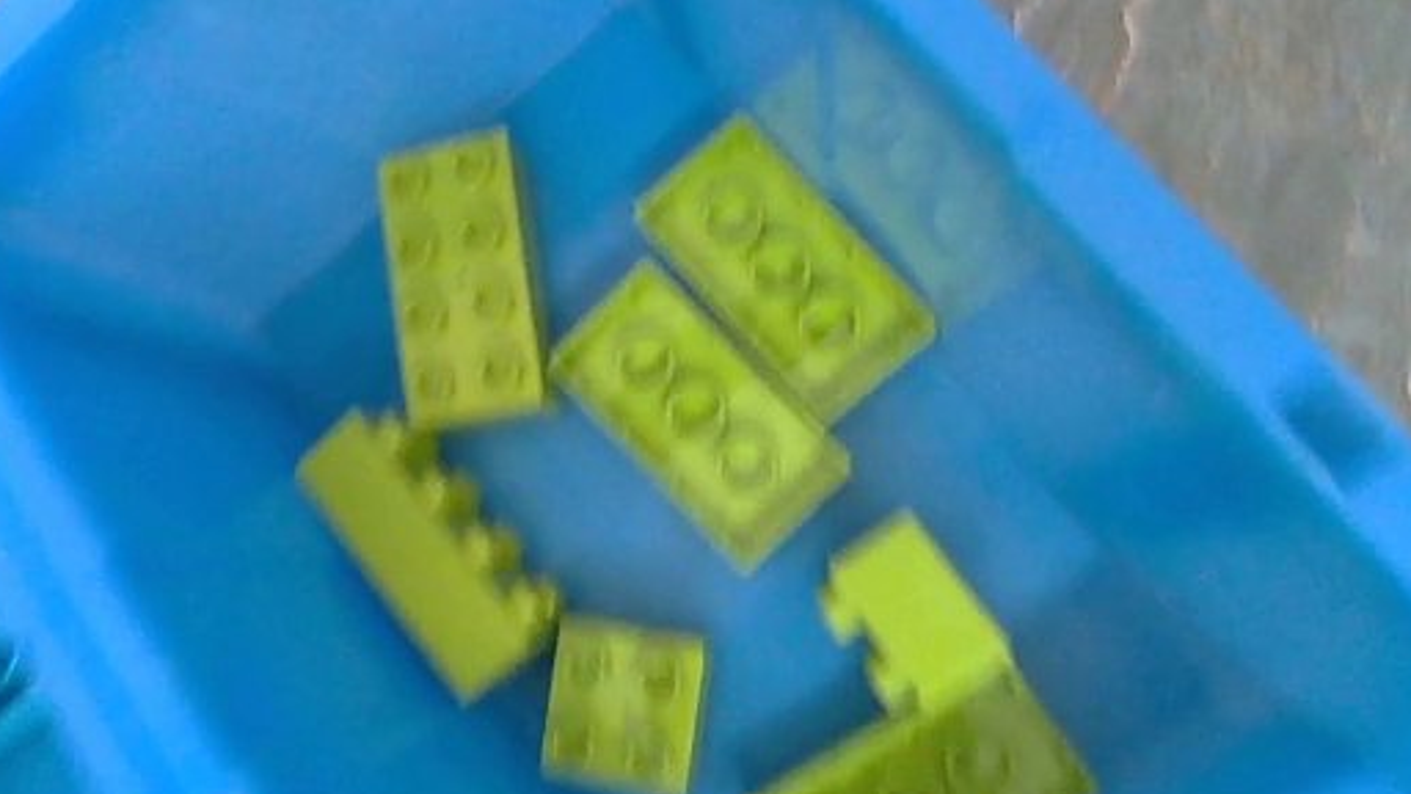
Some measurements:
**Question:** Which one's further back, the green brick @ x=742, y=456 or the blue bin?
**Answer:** the green brick

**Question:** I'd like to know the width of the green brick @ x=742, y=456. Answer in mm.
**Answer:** 32 mm

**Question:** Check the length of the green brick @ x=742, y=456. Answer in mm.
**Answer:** 66 mm

